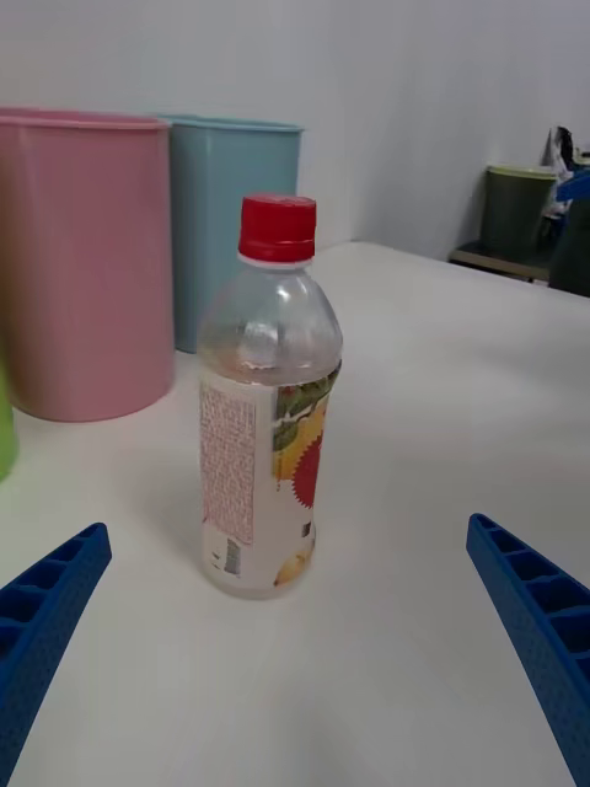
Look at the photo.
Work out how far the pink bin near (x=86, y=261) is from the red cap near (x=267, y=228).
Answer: 20.9 cm
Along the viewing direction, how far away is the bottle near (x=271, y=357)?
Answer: 19.7 cm
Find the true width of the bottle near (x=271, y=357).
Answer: 5.8 cm
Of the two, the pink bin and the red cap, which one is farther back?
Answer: the pink bin
